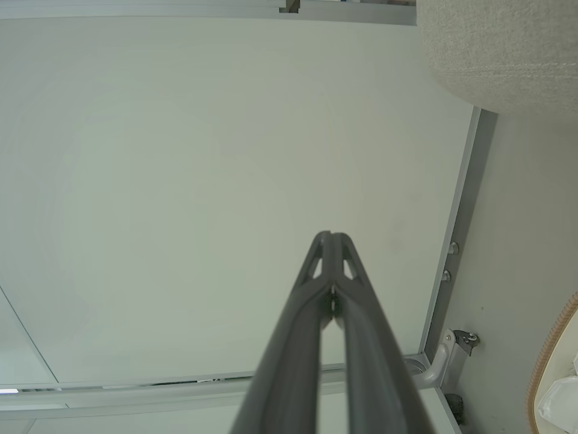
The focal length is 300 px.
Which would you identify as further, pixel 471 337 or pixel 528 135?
pixel 471 337

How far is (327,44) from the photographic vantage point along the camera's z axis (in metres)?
0.614

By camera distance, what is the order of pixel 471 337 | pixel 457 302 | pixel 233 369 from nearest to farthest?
pixel 471 337 < pixel 457 302 < pixel 233 369

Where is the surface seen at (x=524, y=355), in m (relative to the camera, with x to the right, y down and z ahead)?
(0.540, 0.318, 0.597)

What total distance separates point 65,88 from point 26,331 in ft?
2.455

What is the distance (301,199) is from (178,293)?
17.63 inches

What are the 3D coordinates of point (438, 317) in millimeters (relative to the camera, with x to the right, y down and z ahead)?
(550, 369, 1021)

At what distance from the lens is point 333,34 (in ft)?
1.992

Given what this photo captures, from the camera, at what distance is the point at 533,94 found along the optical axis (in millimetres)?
210

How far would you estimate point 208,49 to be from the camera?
2.042 feet

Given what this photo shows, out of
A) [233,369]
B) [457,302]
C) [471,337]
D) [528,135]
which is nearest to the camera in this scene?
[528,135]

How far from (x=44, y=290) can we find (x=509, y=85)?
43.41 inches

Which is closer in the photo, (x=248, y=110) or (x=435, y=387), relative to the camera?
(x=248, y=110)

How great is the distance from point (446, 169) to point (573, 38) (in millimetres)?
618

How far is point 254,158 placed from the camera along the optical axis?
0.712 metres

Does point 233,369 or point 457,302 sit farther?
point 233,369

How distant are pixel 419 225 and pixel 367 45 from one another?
0.454 meters

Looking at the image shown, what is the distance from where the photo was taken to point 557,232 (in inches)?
20.46

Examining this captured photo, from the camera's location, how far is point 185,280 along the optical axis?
33.54 inches

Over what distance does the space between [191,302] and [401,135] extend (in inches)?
28.68

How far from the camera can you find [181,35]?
2.007ft

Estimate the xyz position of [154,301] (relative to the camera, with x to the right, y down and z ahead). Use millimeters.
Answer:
(-385, 243, 883)

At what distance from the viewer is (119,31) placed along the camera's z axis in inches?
23.93
